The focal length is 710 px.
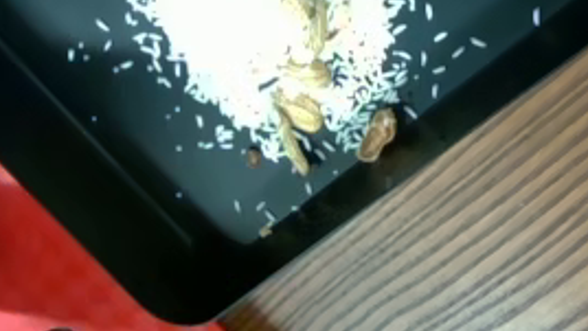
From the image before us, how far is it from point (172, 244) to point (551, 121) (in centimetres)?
18.8

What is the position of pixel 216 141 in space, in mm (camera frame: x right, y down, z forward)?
(-33, -12, 335)

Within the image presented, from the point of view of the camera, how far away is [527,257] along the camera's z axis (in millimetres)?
312

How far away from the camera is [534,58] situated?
26.3 centimetres

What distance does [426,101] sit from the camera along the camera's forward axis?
29.4 cm

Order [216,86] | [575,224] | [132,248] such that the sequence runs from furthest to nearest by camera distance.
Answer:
[132,248] → [216,86] → [575,224]

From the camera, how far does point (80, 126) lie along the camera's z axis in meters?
0.356

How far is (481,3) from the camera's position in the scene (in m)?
0.270

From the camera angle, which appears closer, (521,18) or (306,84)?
(521,18)

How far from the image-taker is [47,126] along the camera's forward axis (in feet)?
1.138

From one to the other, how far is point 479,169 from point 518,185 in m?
0.018

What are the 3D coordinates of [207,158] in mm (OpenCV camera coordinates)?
(-38, -4, 341)

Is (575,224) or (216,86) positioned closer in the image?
(575,224)

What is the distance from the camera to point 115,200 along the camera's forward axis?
1.155 feet

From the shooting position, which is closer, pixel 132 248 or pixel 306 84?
pixel 306 84

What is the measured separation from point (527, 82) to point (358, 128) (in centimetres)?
8.4

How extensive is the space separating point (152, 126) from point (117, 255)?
0.059 meters

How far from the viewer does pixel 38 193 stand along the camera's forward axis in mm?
329

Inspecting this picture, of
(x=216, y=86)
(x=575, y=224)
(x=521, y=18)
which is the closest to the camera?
(x=521, y=18)

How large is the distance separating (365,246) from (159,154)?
0.105 m

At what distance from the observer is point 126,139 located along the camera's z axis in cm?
35.1

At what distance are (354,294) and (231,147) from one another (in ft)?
0.301

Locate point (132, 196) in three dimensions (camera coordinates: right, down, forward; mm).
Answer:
(-73, 14, 358)
